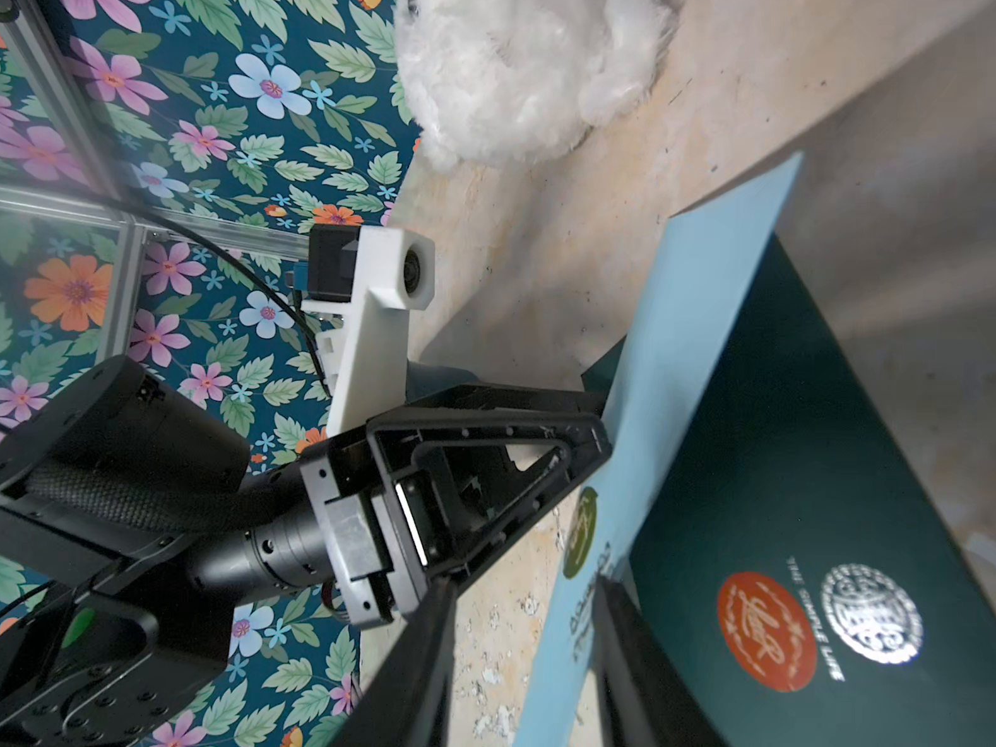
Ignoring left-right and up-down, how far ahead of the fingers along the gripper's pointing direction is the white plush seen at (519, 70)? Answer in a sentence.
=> To be level with the white plush seen at (519, 70), the gripper must still advance 15.5 cm.
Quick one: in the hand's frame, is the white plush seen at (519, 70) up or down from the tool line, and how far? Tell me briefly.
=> Shift 11.3 cm up.
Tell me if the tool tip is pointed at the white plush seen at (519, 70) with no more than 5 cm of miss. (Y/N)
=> N.
